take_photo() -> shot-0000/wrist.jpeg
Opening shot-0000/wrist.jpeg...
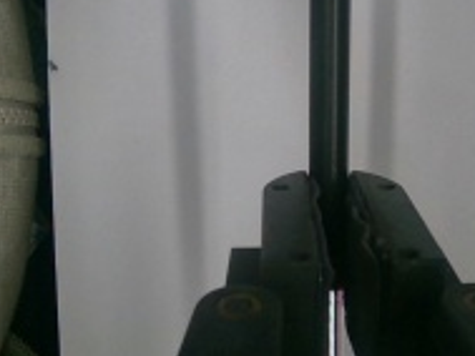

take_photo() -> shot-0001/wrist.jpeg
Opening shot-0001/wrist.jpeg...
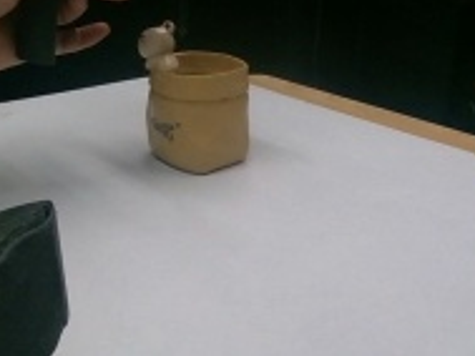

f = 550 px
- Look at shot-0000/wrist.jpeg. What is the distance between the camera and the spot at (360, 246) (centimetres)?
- The depth is 8.1cm.
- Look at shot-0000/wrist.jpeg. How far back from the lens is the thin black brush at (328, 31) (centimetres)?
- Depth: 8.1cm.
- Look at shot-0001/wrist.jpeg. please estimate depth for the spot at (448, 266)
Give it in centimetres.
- About 30.2cm.
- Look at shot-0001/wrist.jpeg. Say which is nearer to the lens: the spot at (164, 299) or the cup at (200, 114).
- It looks like the spot at (164, 299) is nearer.
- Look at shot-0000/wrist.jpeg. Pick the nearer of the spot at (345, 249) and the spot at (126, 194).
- Pretty sure it's the spot at (345, 249).
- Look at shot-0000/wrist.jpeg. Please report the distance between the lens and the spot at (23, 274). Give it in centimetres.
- Around 22.8cm.
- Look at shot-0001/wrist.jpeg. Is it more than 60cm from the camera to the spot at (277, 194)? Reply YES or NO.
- NO
